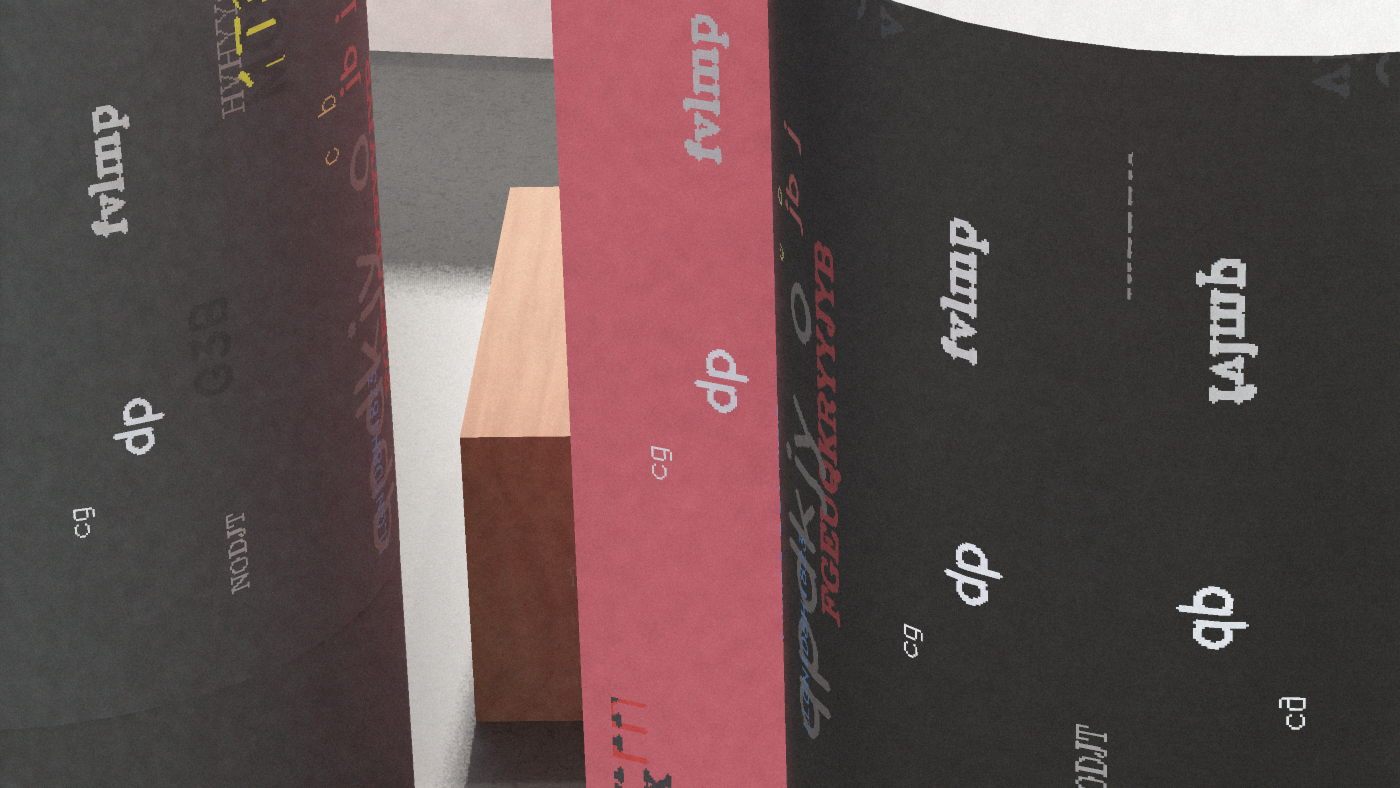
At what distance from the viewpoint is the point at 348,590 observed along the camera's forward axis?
1.727 ft

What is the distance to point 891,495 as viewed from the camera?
39.3cm

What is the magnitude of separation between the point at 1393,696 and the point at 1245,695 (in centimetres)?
1.3

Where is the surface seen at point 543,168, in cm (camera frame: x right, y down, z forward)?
(-2.6, -3.8, 76.9)

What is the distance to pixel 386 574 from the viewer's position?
0.537 m

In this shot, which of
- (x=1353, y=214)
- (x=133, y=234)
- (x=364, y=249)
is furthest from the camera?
(x=364, y=249)

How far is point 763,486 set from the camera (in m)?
0.501

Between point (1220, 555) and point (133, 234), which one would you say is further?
point (133, 234)

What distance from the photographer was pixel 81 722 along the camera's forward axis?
507 mm

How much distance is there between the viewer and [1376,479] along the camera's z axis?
0.374 meters

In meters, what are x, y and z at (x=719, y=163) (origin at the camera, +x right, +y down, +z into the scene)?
(0.002, -0.025, 0.488)

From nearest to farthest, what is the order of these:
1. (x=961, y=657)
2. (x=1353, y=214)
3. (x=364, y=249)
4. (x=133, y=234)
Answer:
1. (x=1353, y=214)
2. (x=961, y=657)
3. (x=133, y=234)
4. (x=364, y=249)

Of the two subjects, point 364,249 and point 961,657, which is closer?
point 961,657

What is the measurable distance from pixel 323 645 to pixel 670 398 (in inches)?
2.12

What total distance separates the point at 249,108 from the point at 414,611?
14.1 cm

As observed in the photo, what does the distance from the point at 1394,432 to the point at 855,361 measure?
4.8 cm

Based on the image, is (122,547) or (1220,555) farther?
(122,547)

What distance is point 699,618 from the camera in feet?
1.681

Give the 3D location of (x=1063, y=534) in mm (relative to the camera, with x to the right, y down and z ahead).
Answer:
(31, 12, 382)

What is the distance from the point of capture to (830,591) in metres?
0.407

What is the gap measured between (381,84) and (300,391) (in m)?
0.304

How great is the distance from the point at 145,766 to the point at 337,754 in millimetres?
28

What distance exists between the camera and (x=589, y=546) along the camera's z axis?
51.6cm
